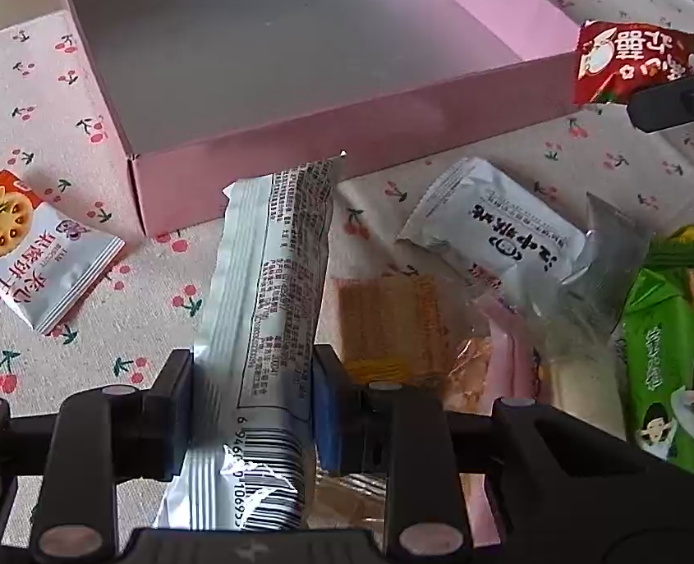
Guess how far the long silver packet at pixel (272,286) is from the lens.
14.8cm
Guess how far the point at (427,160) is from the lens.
28.4cm
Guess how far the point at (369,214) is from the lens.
26.0cm
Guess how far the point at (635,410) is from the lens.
19.6cm
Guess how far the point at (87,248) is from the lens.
22.1cm
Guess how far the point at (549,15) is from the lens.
31.3cm
